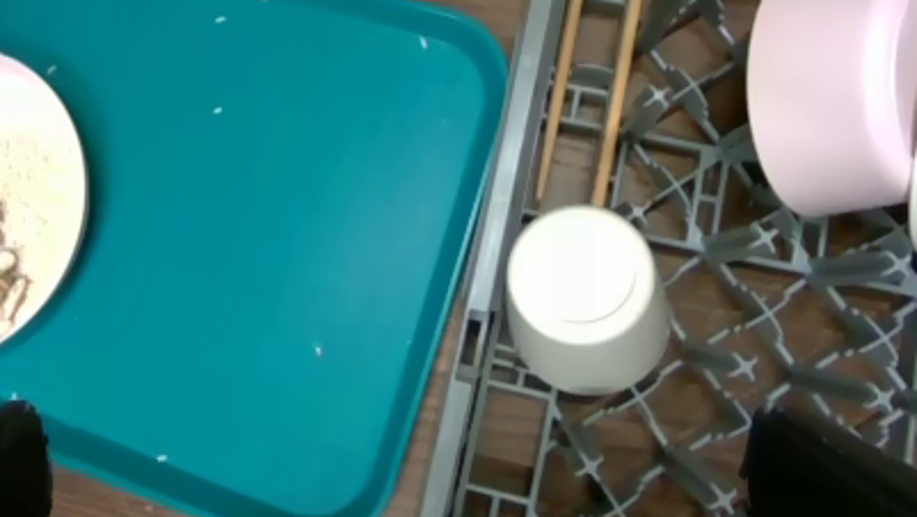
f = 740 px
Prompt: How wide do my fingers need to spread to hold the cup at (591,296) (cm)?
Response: 6.2 centimetres

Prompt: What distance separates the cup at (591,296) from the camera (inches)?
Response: 11.3 inches

